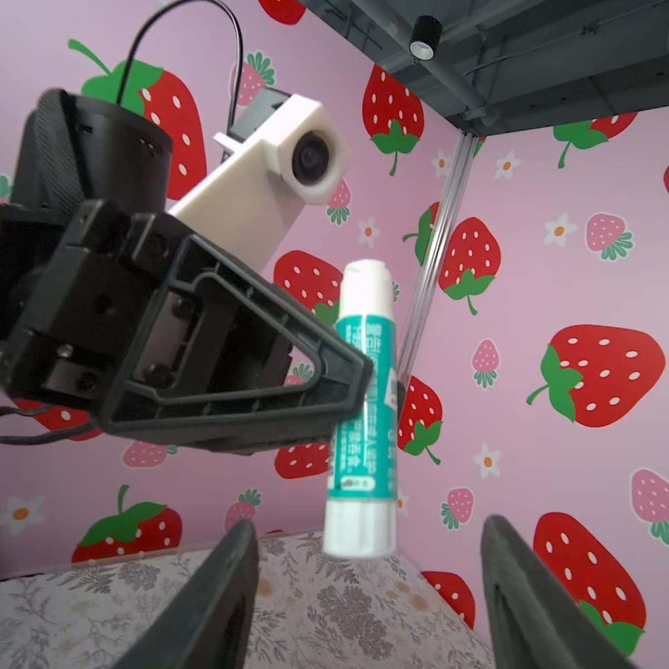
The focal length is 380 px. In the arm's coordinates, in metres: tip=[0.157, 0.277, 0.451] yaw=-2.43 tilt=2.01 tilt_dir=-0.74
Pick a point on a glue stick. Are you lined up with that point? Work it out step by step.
Glue stick: pixel (360, 457)
Spot straight below the gripper: (369, 543)
Gap right in the picture: about -0.007 m
Gap up in the picture: about 0.004 m
Picture right, in the arm's axes = (cos(yaw), sin(yaw)) = (cos(-2.43), sin(-2.43)) = (-0.757, -0.653)
Picture up, in the arm's axes = (-sin(yaw), cos(yaw)) = (0.653, -0.757)
Move = gap right * picture right + gap up * picture up = -0.007 * (-0.757, -0.653) + 0.004 * (0.653, -0.757) = (0.008, 0.002) m
Target = tip + move = (0.157, 0.277) + (0.008, 0.002) = (0.165, 0.279) m
Length of the move = sqrt(0.008^2 + 0.002^2) = 0.008 m
Lined up (within 0.02 m)? 0.008 < 0.02, so yes
